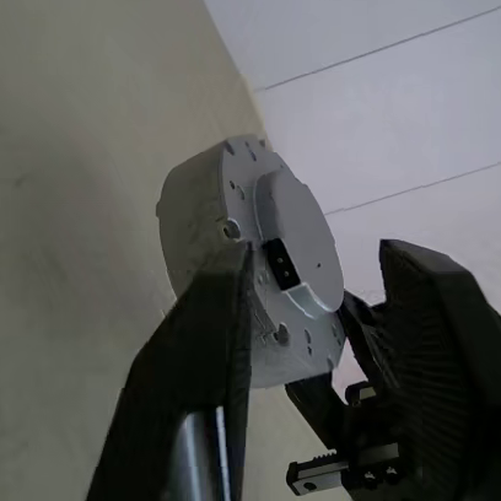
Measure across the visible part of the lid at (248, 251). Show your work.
Physical span ≈ 8.4 cm
Endpoints: (199, 153), (311, 377)
Span in pixels = √((311 − 199)² + (377 − 153)²) = 250 px
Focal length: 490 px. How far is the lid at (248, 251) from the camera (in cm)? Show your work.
Distance from the camera = focal length × physical span / span in pixels = 490 × 8.4 / 250 = 16.5 cm
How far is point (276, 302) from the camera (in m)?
0.150
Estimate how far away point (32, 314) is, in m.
0.193
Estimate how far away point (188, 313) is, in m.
0.073
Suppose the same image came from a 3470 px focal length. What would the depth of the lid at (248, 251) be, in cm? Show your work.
Distance from the camera = focal length × physical span / span in pixels = 3470 × 8.4 / 250 = 116.6 cm
